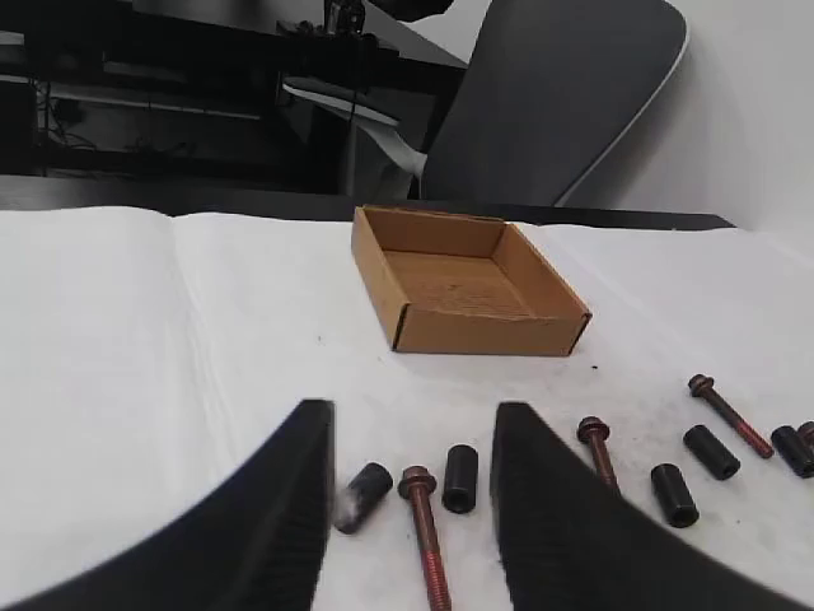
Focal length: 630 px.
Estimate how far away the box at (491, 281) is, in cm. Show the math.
Actual size ≈ 16.6 cm
Edge pixels: (364, 278), (566, 284)
Size in pixels = √((566 - 364)² + (284 - 278)²) = 202 px
Distance = focal length × actual size / size in pixels = 630 × 16.6 / 202 = 51.8 cm
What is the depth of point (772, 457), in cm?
44.1
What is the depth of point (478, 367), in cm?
44.8
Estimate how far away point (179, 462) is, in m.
0.31
